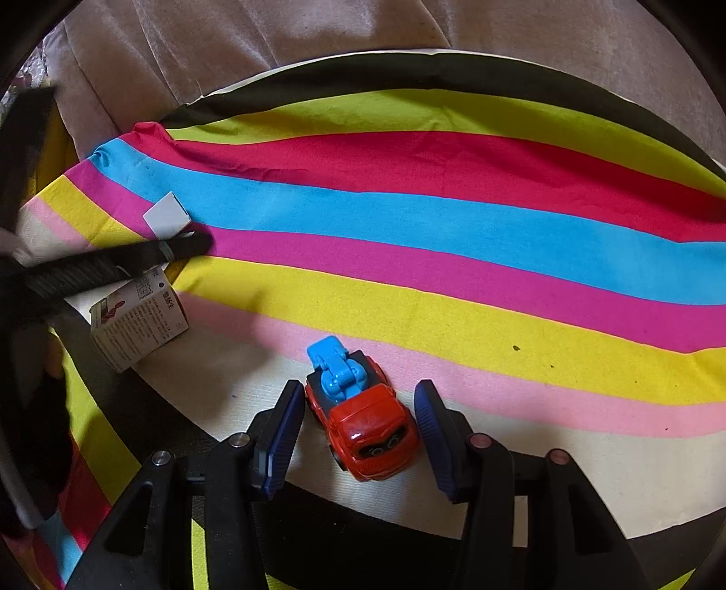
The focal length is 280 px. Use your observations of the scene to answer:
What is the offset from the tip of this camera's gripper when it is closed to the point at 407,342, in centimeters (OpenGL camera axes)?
(2.2, 2.1, -0.6)

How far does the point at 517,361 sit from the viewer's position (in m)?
0.12

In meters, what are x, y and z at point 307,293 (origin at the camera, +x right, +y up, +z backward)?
(-0.031, 0.011, -0.166)

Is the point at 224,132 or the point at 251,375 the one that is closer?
the point at 251,375

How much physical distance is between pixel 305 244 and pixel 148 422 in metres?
0.16

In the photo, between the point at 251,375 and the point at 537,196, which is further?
the point at 537,196

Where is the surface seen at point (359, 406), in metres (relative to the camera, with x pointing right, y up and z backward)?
(0.000, -0.033, -0.093)

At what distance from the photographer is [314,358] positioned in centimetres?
11.8

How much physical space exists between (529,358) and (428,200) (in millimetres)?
145

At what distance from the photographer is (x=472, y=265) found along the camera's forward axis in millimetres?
164

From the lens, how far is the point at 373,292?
16.0cm

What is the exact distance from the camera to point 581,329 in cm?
12.1

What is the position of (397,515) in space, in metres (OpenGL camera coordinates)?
(0.014, -0.076, -0.084)

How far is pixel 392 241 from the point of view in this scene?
18.8cm

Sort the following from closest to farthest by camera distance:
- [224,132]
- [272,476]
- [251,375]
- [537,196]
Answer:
1. [272,476]
2. [251,375]
3. [537,196]
4. [224,132]

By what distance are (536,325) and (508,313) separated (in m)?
0.02

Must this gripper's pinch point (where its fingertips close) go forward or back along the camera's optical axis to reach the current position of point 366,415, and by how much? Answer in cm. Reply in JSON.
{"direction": "back", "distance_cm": 3.9}

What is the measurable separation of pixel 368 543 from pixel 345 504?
0.02 m

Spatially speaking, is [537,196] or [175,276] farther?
[175,276]

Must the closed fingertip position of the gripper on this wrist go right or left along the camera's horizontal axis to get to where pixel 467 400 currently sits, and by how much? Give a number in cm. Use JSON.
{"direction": "right", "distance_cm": 4.6}

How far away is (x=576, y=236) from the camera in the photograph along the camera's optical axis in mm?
156

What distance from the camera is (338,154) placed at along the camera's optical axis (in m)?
0.23

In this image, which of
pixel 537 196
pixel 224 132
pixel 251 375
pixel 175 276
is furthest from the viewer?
pixel 224 132

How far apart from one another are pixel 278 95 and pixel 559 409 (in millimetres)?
324

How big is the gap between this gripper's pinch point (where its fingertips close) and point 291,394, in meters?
0.04

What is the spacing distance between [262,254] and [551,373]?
7.97 inches

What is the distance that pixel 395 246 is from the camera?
18.4 centimetres
